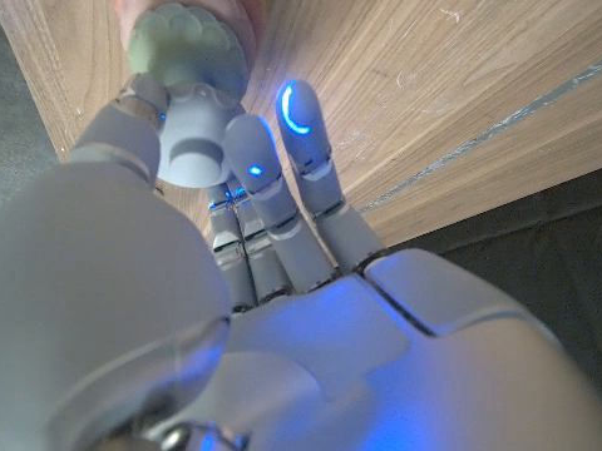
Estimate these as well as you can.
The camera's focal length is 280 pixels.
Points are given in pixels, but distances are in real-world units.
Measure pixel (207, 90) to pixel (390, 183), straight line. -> 38.1 cm
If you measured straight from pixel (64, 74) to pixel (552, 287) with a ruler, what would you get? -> 69.6 cm
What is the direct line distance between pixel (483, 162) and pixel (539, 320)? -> 27.5 cm
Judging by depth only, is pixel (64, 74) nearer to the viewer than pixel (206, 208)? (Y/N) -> Y
